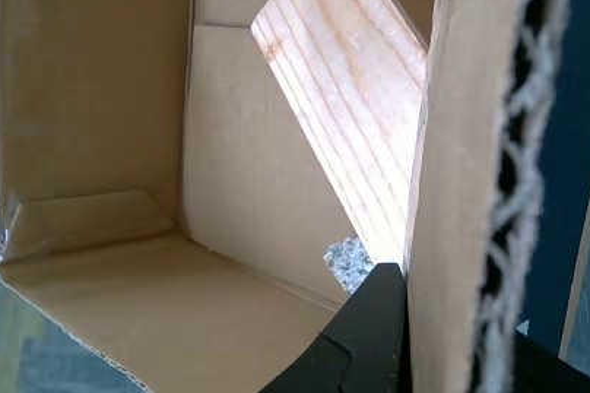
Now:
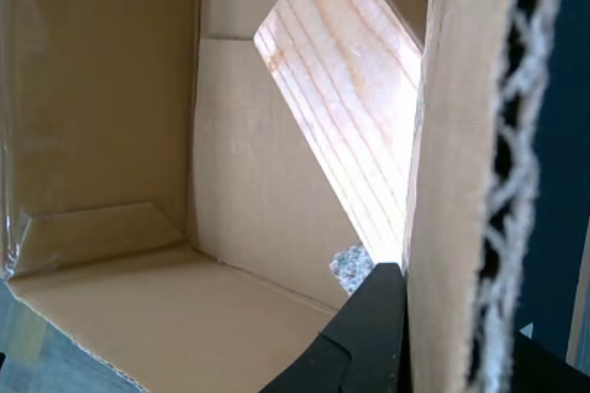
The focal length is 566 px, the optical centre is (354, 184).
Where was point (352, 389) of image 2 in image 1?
on the gripper
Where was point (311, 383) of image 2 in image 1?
on the gripper
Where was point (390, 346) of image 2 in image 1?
on the gripper
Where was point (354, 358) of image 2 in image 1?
on the gripper
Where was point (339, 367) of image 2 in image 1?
on the gripper
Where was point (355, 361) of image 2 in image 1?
on the gripper
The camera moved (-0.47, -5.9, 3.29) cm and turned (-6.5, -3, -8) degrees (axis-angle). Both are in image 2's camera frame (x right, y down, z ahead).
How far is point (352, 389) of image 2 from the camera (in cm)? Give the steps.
Match in image 1: it moves with the camera, so can't triangulate
Depth by eye ≈ 5.9 cm
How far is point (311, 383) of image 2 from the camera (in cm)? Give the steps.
Match in image 1: it moves with the camera, so can't triangulate
Depth by eye ≈ 6.2 cm
